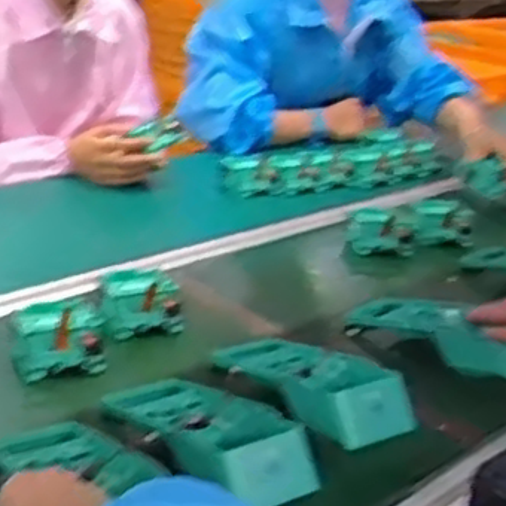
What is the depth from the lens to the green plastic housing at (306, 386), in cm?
81.8
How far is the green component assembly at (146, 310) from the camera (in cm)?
93.9
